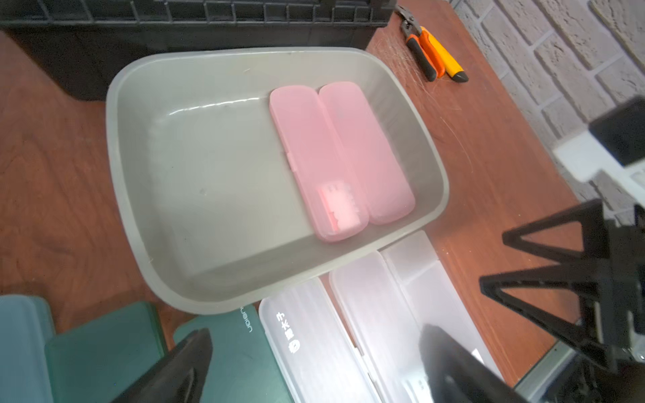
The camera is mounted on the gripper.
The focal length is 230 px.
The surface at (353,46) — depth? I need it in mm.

Approximately 326 mm

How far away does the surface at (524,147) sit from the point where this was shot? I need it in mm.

Approximately 479 mm

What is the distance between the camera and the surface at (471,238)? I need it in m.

Approximately 0.354 m

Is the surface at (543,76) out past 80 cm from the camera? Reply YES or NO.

NO

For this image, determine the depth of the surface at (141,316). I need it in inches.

Approximately 7.6 in

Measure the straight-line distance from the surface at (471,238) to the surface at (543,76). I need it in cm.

Approximately 45.7 cm

